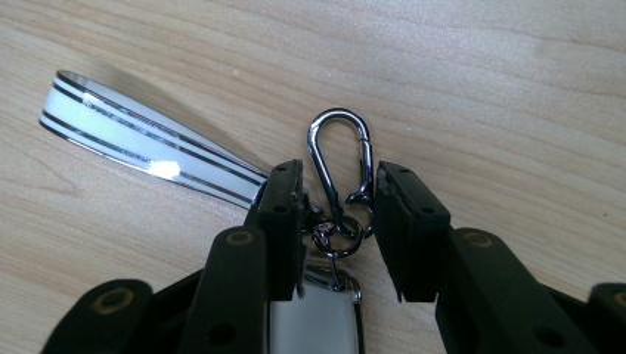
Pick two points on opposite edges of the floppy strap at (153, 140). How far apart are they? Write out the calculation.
True span ≈ 1.9 cm
Endpoints: (140, 169), (165, 116)
Apparent span = √((165 - 140)² + (169 - 116)²) = 59 px
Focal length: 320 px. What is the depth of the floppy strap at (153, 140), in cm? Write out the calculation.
Depth = focal length × true span / apparent span = 320 × 1.9 / 59 = 10.3 cm
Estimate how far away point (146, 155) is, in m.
0.099
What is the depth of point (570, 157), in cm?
11.1
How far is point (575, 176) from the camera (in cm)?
11.2
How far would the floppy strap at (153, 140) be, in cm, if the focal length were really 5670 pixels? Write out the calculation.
Depth = focal length × true span / apparent span = 5670 × 1.9 / 59 = 182.6 cm
